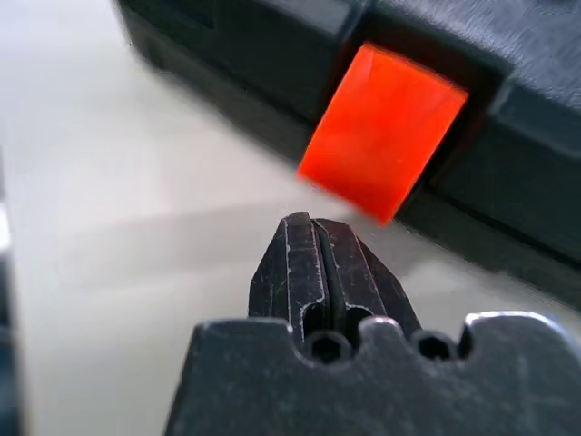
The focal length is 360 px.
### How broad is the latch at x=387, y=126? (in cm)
3 centimeters

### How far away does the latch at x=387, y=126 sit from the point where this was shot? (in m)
0.09 meters

